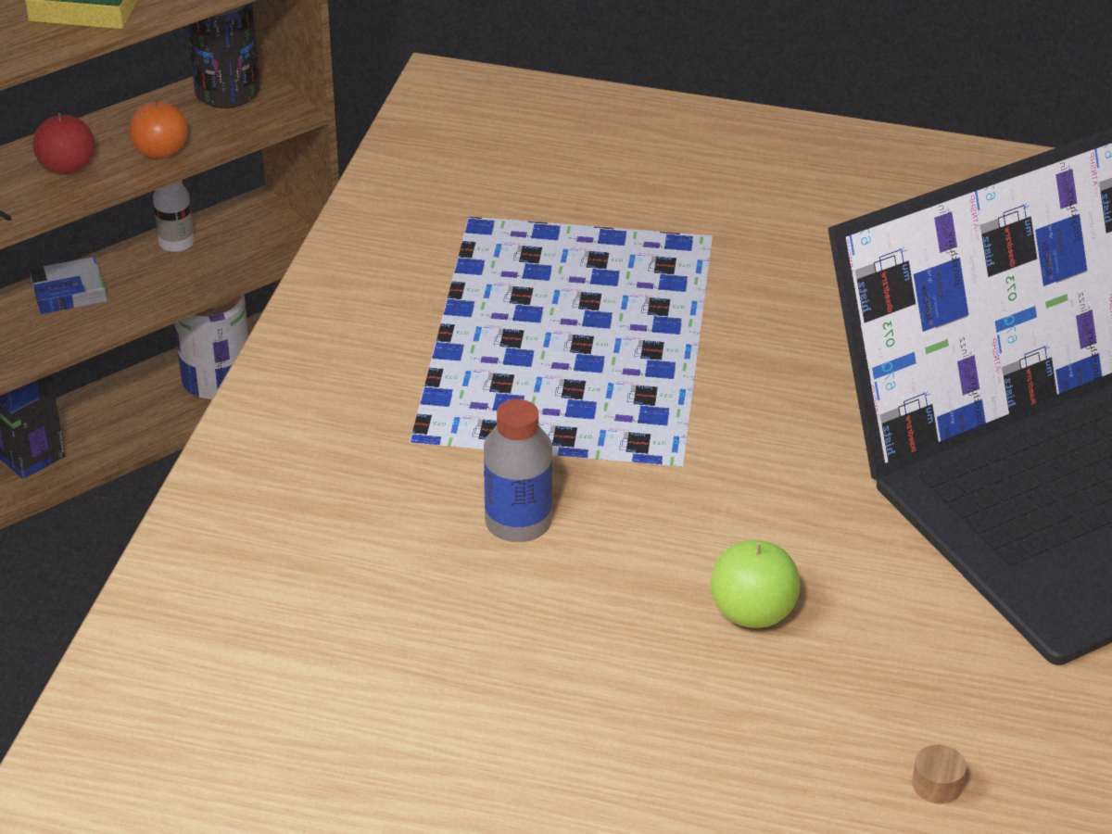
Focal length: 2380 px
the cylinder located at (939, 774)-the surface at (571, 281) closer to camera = cylinder located at (939, 774)
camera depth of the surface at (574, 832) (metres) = 1.54
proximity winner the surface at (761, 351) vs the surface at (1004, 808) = surface at (1004, 808)
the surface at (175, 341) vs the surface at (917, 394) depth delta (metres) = 1.30
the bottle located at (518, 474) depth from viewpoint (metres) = 1.70
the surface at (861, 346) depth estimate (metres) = 1.75
